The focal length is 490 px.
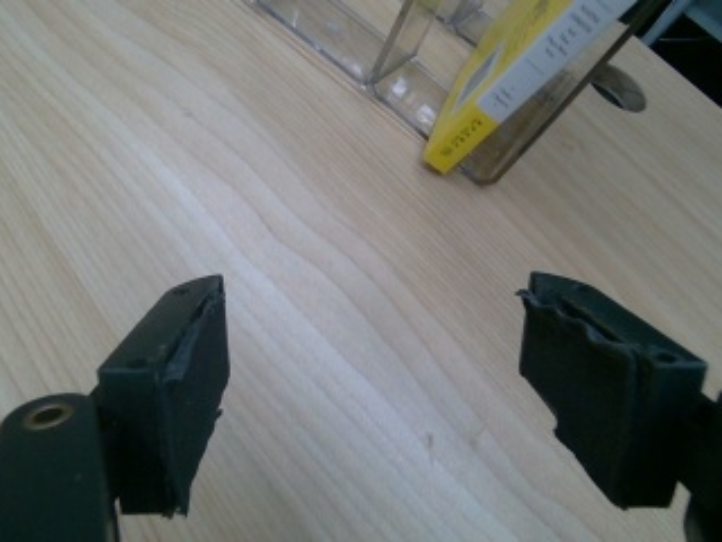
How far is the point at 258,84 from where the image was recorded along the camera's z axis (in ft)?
0.768

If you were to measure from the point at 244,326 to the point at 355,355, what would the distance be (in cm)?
4.2

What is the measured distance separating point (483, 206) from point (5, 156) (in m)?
0.204

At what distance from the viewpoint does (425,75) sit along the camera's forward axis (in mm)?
274

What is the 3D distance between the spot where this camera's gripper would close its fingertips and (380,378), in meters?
0.076

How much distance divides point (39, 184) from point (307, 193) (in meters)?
0.102

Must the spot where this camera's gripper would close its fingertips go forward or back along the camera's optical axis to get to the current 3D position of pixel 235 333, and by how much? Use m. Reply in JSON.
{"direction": "forward", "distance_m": 0.058}

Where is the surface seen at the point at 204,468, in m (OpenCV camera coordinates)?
(-0.048, 0.060, 0.147)

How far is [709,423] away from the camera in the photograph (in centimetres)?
6.7

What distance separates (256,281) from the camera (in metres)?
0.183

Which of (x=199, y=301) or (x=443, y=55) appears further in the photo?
(x=443, y=55)

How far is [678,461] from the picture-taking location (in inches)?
2.79

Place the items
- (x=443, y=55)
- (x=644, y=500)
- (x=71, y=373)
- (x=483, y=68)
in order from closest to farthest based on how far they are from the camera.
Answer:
(x=644, y=500)
(x=71, y=373)
(x=483, y=68)
(x=443, y=55)

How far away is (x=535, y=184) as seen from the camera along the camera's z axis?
268mm

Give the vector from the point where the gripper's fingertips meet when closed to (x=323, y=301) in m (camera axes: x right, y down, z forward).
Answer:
(-0.017, 0.005, 0.076)

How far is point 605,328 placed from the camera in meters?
0.077

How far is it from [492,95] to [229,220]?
0.385ft

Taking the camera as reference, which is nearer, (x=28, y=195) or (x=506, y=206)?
(x=28, y=195)

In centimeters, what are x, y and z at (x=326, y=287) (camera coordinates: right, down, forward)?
(-1.4, 0.7, 19.2)

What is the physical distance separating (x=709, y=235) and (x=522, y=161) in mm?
127

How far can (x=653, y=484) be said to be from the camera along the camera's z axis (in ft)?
0.237

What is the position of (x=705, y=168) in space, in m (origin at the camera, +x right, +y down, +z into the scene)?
(0.229, -0.069, 0.338)

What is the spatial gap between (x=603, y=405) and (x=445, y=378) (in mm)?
118

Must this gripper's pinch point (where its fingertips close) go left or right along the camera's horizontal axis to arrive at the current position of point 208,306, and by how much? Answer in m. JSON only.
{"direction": "left", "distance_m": 0.030}

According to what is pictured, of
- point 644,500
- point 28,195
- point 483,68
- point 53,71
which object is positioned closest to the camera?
point 644,500

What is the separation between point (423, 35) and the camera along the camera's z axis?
0.861ft

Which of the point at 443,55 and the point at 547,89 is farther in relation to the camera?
the point at 443,55
